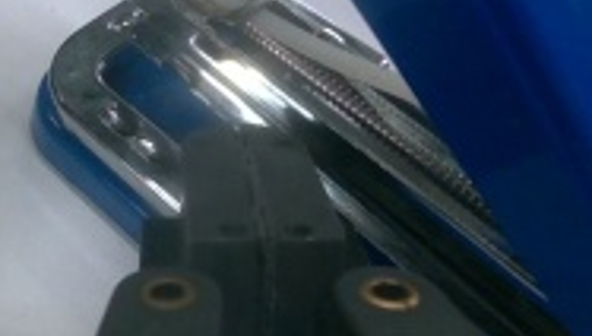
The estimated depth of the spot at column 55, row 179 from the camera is 12.4 cm.
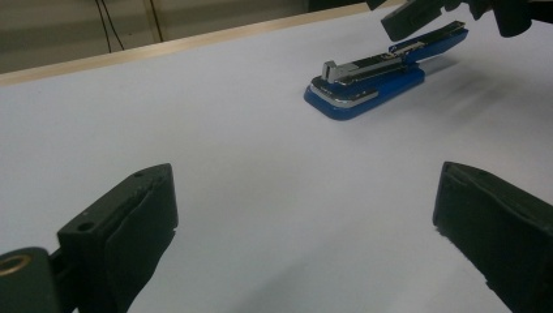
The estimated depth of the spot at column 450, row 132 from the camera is 23.9 cm.
